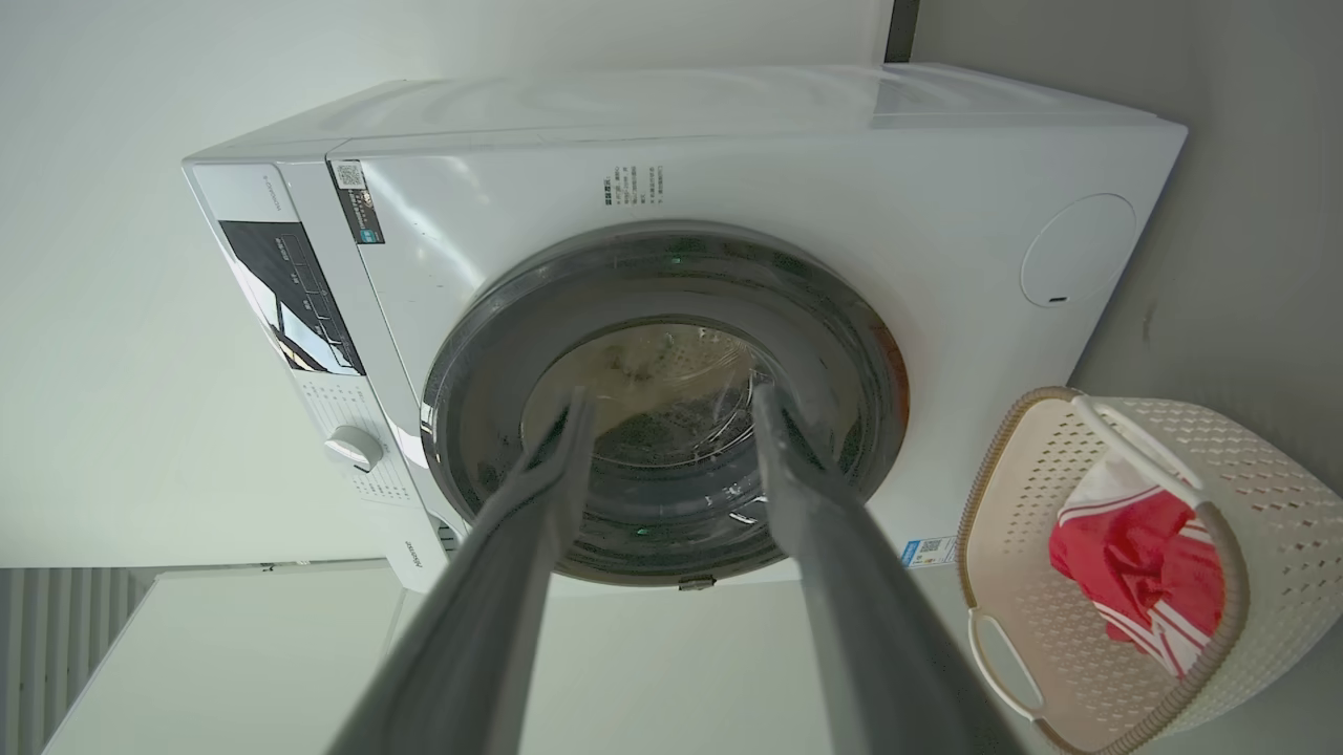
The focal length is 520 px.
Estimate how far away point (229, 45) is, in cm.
79.5
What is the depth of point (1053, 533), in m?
0.543
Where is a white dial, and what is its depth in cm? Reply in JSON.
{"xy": [352, 447], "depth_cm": 53.8}
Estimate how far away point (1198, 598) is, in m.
0.369
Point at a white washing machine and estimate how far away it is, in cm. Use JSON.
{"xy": [664, 237], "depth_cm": 38.9}
